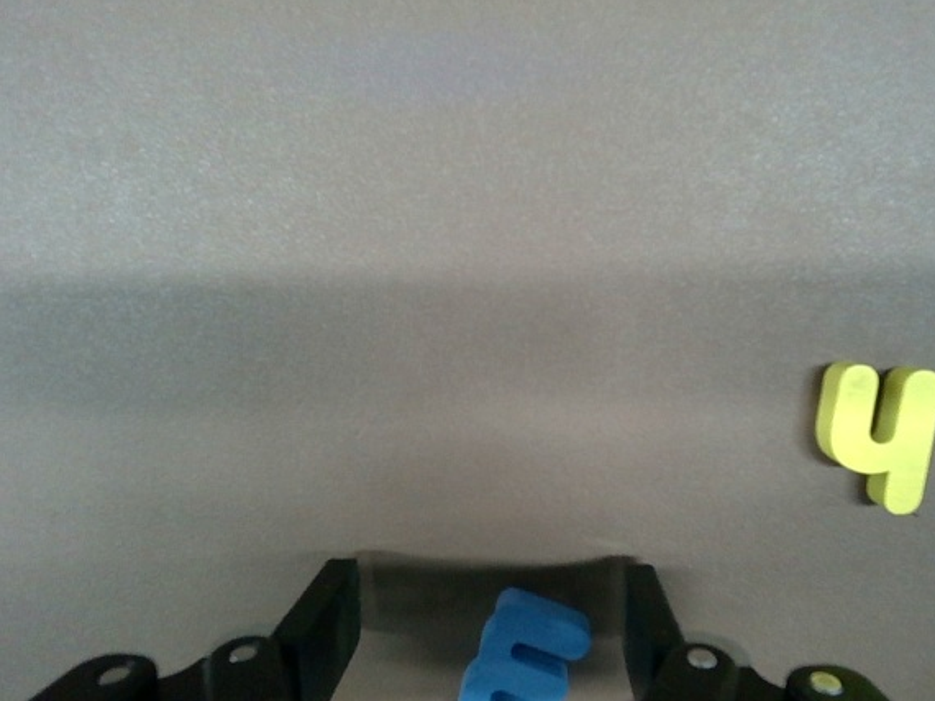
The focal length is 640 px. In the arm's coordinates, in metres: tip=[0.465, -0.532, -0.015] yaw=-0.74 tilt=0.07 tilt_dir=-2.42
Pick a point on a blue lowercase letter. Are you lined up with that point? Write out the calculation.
Blue lowercase letter: at (522, 667)
Spot straight below the gripper: (490, 608)
Error right in the image ≈ 0.008 m
Error up in the image ≈ -0.006 m
Image right, in the arm's axes = (cos(yaw), sin(yaw)) = (cos(-0.74), sin(-0.74)) = (0.738, -0.674)
Image up, in the arm's axes = (-sin(yaw), cos(yaw)) = (0.674, 0.738)
Move = error right × image right + error up × image up = 0.008 × (0.738, -0.674) + (-0.006) × (0.674, 0.738) = (0.002, -0.010) m
Target = tip + move = (0.465, -0.532) + (0.002, -0.010) = (0.467, -0.542) m
Distance to move = √(0.002² + (-0.010)²) = 0.010 m
Lined up (within 0.02 m)? 0.010 < 0.02, so yes
